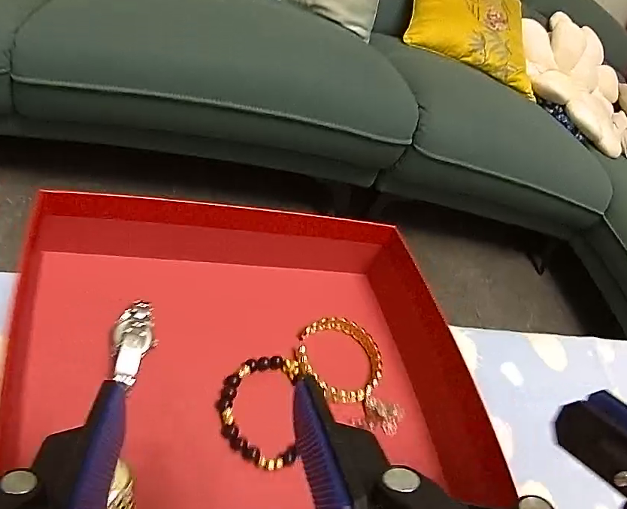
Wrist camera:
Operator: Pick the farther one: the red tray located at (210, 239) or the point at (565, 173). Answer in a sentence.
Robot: Checking the red tray located at (210, 239) against the point at (565, 173), the farther from the camera turns out to be the point at (565, 173).
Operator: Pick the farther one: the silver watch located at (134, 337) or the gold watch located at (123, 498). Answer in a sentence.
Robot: Checking the silver watch located at (134, 337) against the gold watch located at (123, 498), the farther from the camera turns out to be the silver watch.
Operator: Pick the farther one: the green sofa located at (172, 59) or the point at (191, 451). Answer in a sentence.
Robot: Checking the green sofa located at (172, 59) against the point at (191, 451), the farther from the camera turns out to be the green sofa located at (172, 59).
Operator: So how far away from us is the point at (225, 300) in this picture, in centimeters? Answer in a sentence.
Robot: From the viewpoint of this photo, the point at (225, 300) is 28.6 cm away.
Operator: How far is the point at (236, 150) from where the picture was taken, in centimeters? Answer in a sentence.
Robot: Measured from the camera, the point at (236, 150) is 78.2 cm away.
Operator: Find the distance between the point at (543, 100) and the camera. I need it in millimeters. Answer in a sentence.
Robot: Relative to the camera, the point at (543, 100) sits at a depth of 1197 mm.
